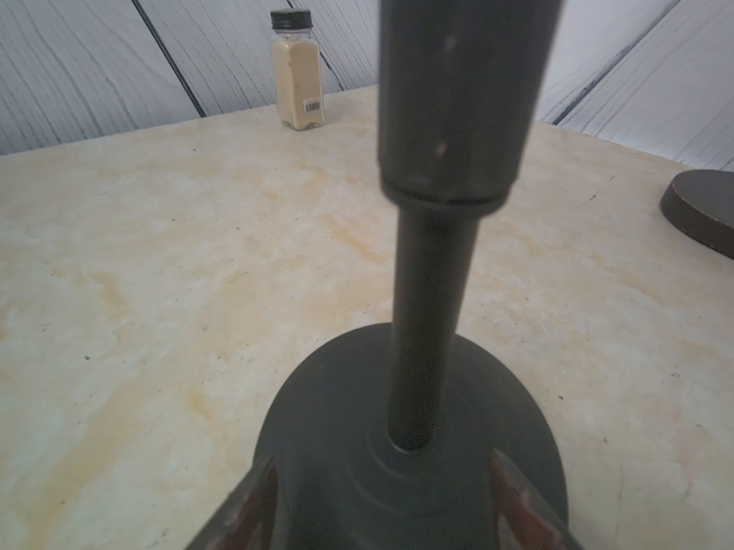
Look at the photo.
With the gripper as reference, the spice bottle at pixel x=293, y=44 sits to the left.
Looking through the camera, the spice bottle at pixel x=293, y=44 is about 34.6 cm away.
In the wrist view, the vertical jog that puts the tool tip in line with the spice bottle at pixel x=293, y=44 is 12.3 cm up.
